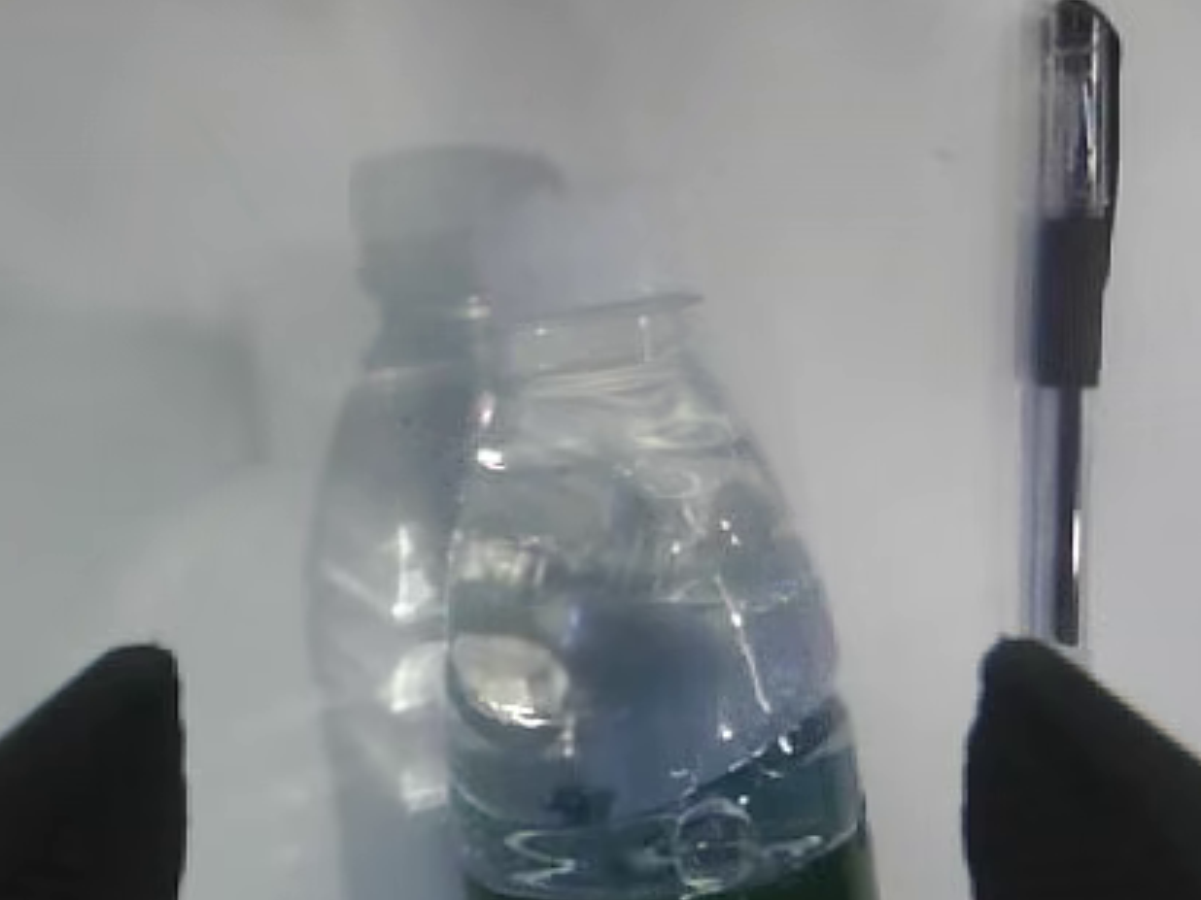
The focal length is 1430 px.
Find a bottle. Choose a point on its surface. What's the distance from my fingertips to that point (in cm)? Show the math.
Where the fingertips would meet: at (580, 746), depth ≈ 12.0 cm
Bottle: at (657, 793), depth ≈ 19.2 cm
Forward = object depth − fingertip depth = 19.2 − 12.0 = 7.2 cm
Right of the fingertips ≈ 1.2 cm
Down from the fingertips ≈ 2.5 cm
Total distance = √(forward² + right² + down²) = √(7.2² + 1.2² + 2.5²) = 7.7 cm
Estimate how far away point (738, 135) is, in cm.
24.5
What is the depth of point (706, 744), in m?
0.198
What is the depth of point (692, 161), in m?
0.244
